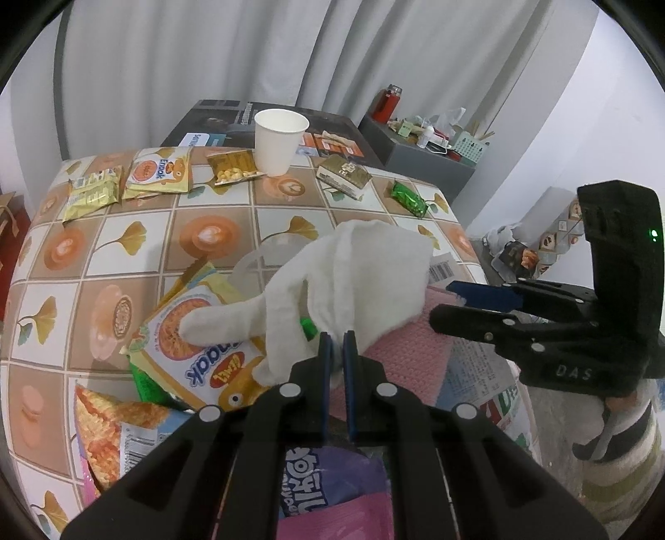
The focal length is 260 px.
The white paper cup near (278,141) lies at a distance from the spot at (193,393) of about 0.294 meters.
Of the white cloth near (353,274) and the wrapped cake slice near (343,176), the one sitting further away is the wrapped cake slice.
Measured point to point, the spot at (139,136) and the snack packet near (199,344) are 1.001 meters apart.
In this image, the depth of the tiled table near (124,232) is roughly 0.212 meters.
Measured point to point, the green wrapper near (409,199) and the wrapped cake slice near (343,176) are 0.116 meters apart.
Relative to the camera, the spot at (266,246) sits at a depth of 0.263 meters.
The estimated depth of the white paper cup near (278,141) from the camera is 0.287 meters.
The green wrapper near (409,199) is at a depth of 0.384 meters.
